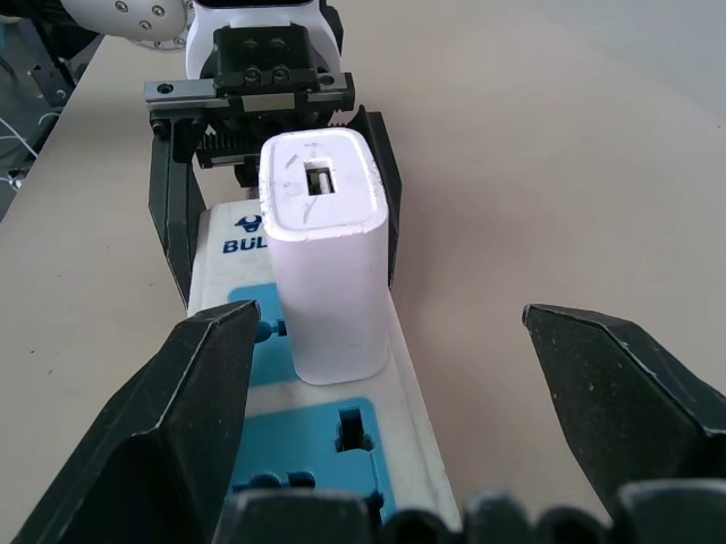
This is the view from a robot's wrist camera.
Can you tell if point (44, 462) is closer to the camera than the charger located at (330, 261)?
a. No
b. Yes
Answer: a.
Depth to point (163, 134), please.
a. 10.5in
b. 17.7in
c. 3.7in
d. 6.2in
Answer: d.
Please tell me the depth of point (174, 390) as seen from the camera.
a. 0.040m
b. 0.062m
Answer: b.
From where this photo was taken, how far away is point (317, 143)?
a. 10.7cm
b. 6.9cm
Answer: a.
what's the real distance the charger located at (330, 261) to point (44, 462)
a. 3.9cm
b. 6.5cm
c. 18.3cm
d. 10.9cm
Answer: d.
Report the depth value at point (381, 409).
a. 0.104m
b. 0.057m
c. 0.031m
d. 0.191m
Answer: a.
